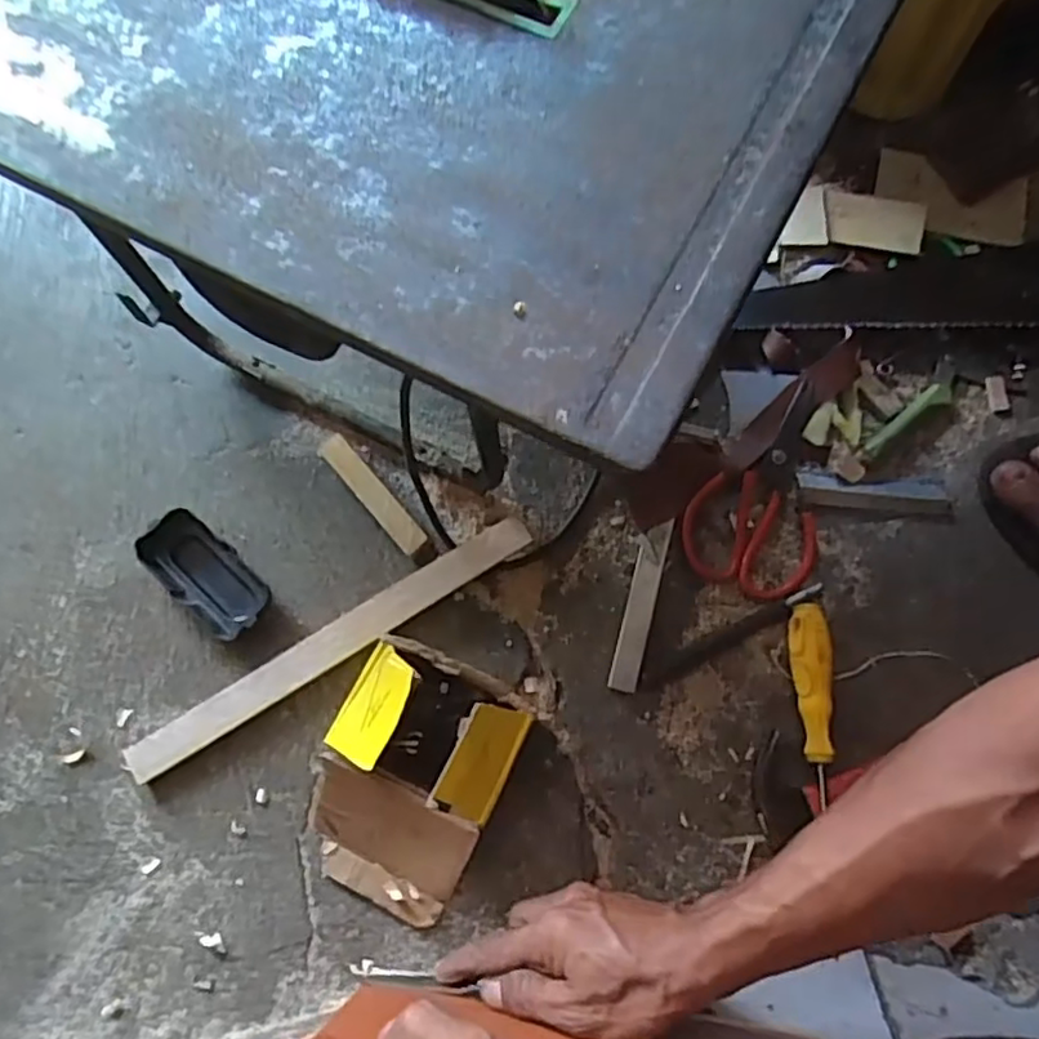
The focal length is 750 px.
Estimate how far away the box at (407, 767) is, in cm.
50.0
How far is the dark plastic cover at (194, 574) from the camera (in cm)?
56.3
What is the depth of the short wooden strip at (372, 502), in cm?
57.5
